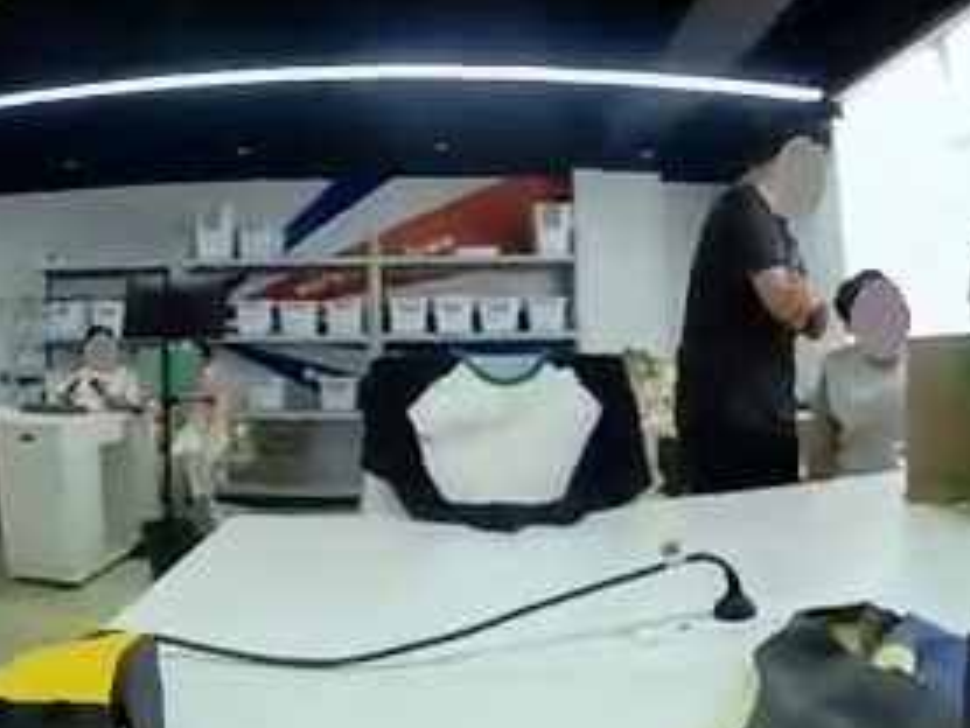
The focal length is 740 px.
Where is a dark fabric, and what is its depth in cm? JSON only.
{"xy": [737, 351], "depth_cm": 174.5}
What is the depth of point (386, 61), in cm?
373.5
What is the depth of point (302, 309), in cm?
498.3
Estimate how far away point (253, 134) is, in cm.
484.4
